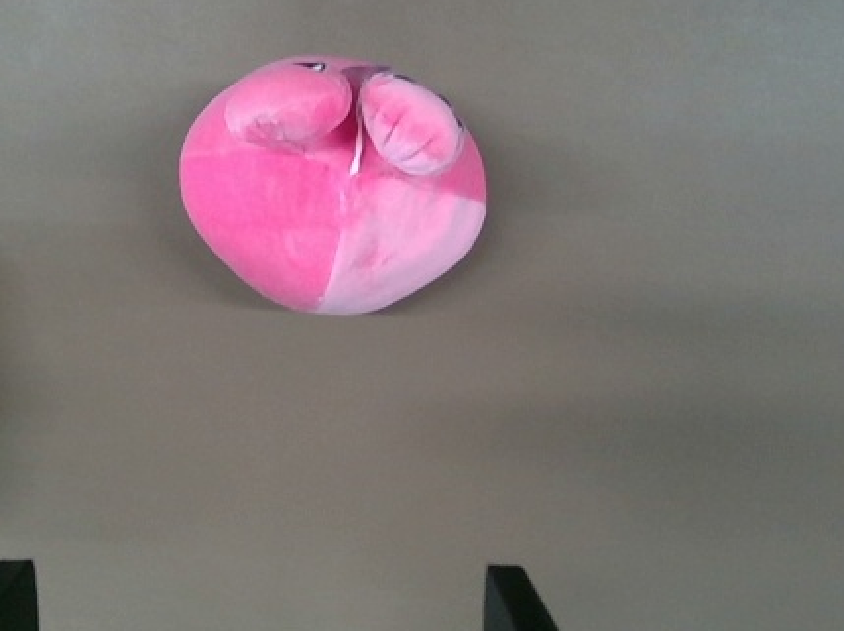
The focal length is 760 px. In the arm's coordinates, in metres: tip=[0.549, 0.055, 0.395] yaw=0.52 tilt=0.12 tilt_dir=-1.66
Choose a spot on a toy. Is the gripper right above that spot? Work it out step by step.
Toy: at (337, 197)
Going straight down, the gripper lands at: (329, 305)
Gap right in the image ≈ 0.006 m
Gap up in the image ≈ 0.065 m
Image right, in the arm's axes = (cos(yaw), sin(yaw)) = (cos(0.52), sin(0.52)) = (0.868, 0.497)
Image up, in the arm's axes = (-sin(yaw), cos(yaw)) = (-0.497, 0.868)
Move = gap right · image right + gap up · image up = 0.006 · (0.868, 0.497) + 0.065 · (-0.497, 0.868) = (-0.027, 0.059) m
Goal = tip + move = (0.549, 0.055) + (-0.027, 0.059) = (0.522, 0.114) m
Length of the move = √((-0.027)² + 0.059²) = 0.065 m
Lined up (within 0.02 m)? 0.065 ≥ 0.02, so no
